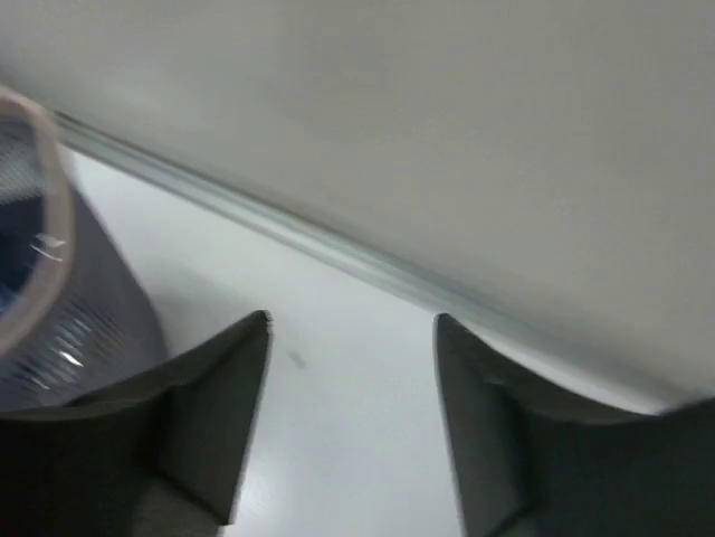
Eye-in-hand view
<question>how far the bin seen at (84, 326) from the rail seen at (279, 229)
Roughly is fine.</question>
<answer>About 364 mm, straight-line.</answer>
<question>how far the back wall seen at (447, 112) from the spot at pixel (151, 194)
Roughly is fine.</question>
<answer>About 484 mm, straight-line.</answer>
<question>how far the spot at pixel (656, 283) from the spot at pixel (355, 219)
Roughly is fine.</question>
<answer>About 363 mm, straight-line.</answer>
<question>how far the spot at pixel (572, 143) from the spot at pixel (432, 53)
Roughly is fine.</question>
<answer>About 139 mm, straight-line.</answer>
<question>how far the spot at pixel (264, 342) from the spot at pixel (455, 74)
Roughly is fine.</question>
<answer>About 308 mm, straight-line.</answer>
